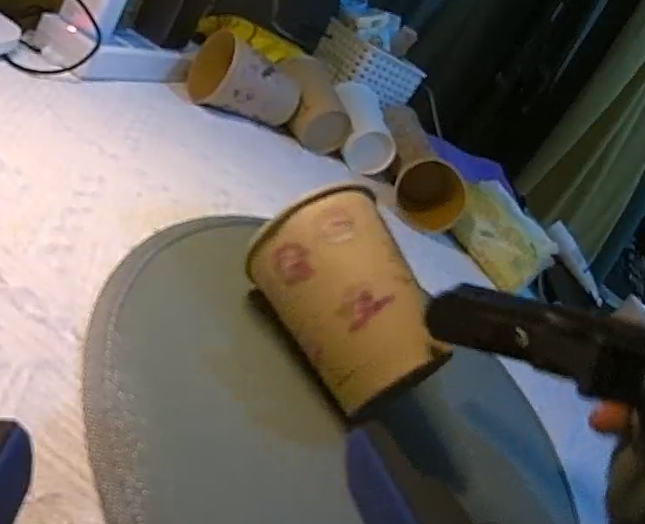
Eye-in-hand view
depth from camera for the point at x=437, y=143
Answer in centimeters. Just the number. 69.6
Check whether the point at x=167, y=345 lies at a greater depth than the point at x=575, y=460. nope
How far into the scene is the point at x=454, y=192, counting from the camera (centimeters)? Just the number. 50.9
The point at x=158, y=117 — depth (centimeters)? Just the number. 37.7
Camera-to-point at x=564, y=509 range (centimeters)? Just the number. 29.4
